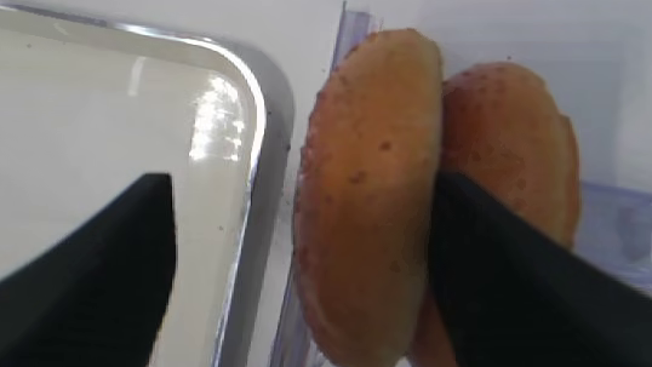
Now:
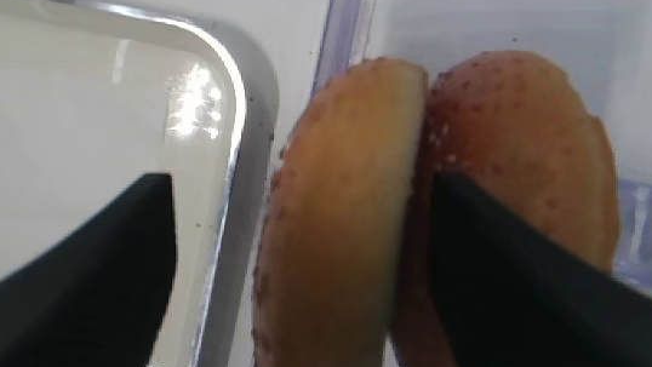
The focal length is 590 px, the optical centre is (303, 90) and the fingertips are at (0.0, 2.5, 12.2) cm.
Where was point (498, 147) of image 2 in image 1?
[478, 138]
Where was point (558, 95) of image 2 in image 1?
[532, 96]
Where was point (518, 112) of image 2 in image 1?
[496, 109]
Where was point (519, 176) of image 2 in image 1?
[494, 162]
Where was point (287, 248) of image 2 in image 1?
[320, 222]
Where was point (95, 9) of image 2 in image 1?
[117, 29]
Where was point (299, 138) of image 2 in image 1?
[322, 117]
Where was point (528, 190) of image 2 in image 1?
[502, 174]
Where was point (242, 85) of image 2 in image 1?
[262, 99]
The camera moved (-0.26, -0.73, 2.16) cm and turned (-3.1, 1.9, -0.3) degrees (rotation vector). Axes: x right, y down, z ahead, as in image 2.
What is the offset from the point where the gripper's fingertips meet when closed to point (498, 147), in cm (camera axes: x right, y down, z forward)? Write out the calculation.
Same point in image 1: (478, 138)
Lens distortion: small
With the camera's turn undone = (478, 138) rotated by (3.1, -1.9, 0.3) degrees = (456, 107)
Shift in x = 456 − 498 = -42 px
Pixels from centre = 456 − 303 = 153 px
Depth = (focal length × move right − pixels from centre × move ahead) / shift = (590 × (-0.26) − 153 × 2.16) / (-42) = (-153.4 − 330.48) / (-42) = -483.88 / (-42) = 11.5 cm
Right of the camera = (x − centre x) × depth / focal length = (498 − 303) × 11.5 / 590 = 3.8 cm
Down from the camera = (y − centre y) × depth / focal length = (147 − 90) × 11.5 / 590 = 1.1 cm
From the fingertips = (right, down, depth) − fingertips = (3.8, 1.1, 11.5) − (0.0, 2.5, 12.2) = (3.8, -1.4, -0.7) cm
Is that point where the fingertips would close? maybe
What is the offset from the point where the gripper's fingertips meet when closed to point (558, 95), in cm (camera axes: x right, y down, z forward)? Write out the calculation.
Same point in image 1: (532, 96)
Lens distortion: small
With the camera's turn undone = (532, 96) rotated by (3.1, -1.9, 0.3) degrees = (510, 65)
Shift in x = 510 − 558 = -48 px
Pixels from centre = 510 − 303 = 207 px
Depth = (focal length × move right − pixels from centre × move ahead) / shift = (590 × (-0.26) − 207 × 2.16) / (-48) = (-153.4 − 447.12) / (-48) = -600.52 / (-48) = 12.5 cm
Right of the camera = (x − centre x) × depth / focal length = (558 − 303) × 12.5 / 590 = 5.4 cm
Down from the camera = (y − centre y) × depth / focal length = (95 − 90) × 12.5 / 590 = 0.1 cm
From the fingertips = (right, down, depth) − fingertips = (5.4, 0.1, 12.5) − (0.0, 2.5, 12.2) = (5.4, -2.4, 0.3) cm
Is that point where the fingertips would close? no
